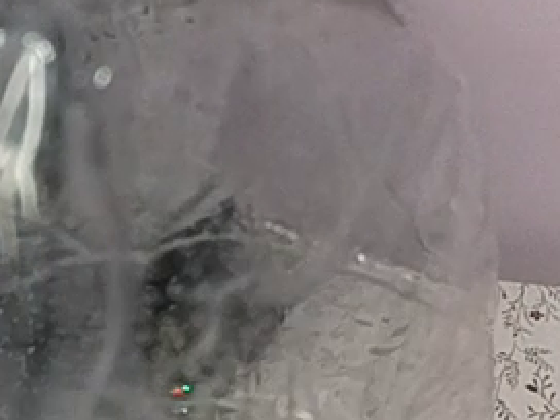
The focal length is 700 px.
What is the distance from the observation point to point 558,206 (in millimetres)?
680

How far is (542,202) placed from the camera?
2.242ft

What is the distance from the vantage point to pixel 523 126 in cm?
65.7

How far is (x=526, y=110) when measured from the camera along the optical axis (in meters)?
0.650

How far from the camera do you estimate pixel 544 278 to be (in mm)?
716

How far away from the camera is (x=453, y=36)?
0.639 m

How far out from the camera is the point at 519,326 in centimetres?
61.3
